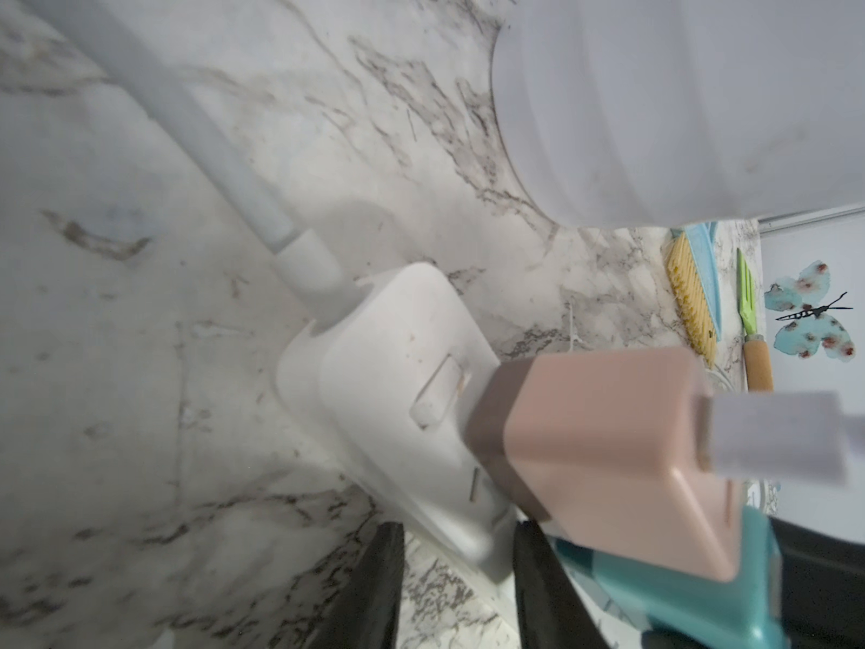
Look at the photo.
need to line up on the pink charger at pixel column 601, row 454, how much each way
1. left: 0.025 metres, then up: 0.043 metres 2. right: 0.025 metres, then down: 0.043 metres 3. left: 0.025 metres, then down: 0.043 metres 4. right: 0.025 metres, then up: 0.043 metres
4
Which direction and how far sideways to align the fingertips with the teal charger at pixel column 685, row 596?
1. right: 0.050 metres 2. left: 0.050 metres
1
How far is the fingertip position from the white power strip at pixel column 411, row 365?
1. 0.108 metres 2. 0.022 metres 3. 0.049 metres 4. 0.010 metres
3
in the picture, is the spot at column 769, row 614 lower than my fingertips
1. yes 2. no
1
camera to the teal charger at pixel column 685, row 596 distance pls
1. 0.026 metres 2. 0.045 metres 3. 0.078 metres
3
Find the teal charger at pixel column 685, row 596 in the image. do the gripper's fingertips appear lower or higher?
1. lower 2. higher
2
